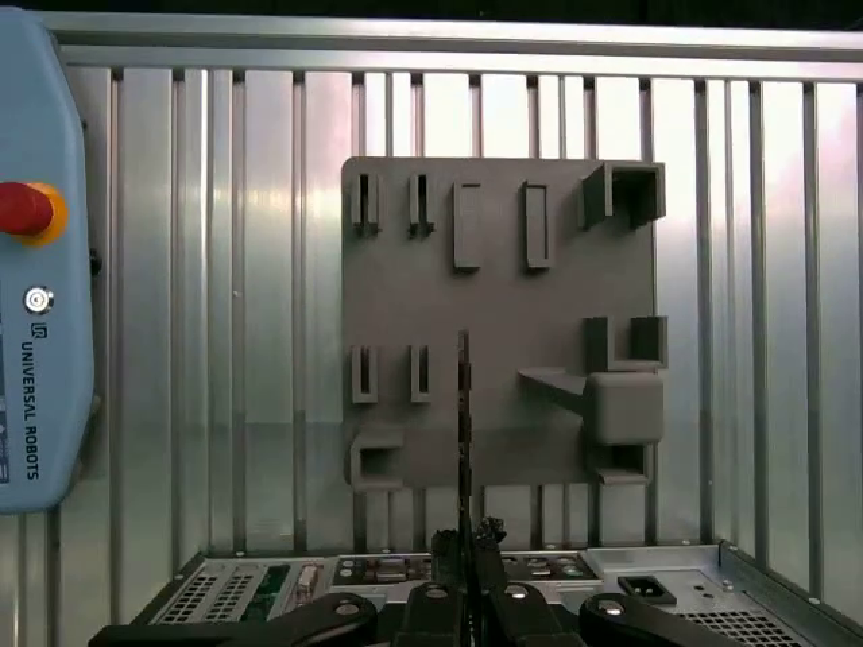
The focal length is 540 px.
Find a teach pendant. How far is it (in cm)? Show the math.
Location: (42, 268)
Edges: (47, 31), (47, 508)
Size in pixels = 508 - 31 = 477 px
Physical size ≈ 27.8 cm
Distance = focal length · physical size / size in pixels = 540 · 27.8 / 477 = 31.5 cm
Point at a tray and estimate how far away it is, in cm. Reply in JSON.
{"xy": [540, 309], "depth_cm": 35.5}
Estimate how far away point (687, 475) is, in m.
0.367
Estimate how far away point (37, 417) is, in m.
0.304
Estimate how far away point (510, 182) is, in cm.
35.5
